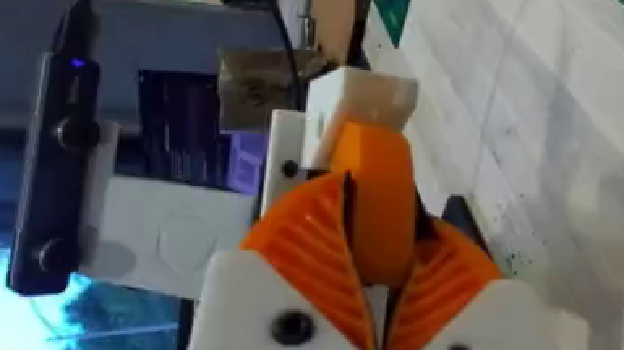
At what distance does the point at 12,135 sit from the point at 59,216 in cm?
320.3

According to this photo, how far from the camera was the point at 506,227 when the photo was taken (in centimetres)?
43.6

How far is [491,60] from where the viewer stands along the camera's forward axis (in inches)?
18.62

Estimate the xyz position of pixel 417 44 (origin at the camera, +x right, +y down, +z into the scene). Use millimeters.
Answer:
(119, -147, 656)

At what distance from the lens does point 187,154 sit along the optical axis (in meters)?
2.170

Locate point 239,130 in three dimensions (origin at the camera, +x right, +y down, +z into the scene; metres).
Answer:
(-0.182, -0.114, 1.534)

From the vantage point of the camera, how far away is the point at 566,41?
36.9cm

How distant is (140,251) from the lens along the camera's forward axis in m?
0.323

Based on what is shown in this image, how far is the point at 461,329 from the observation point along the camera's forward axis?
0.471 ft

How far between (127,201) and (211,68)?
3155 mm

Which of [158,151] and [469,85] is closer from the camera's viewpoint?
[469,85]

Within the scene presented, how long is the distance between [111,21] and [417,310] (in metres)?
3.360

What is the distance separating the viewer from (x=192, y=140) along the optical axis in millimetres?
2132

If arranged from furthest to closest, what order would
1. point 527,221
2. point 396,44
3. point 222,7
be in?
1. point 222,7
2. point 396,44
3. point 527,221

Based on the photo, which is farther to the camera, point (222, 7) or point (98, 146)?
point (222, 7)

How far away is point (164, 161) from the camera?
217.8 centimetres

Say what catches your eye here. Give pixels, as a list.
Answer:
- wedge [376,196]

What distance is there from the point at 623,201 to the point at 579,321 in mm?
81
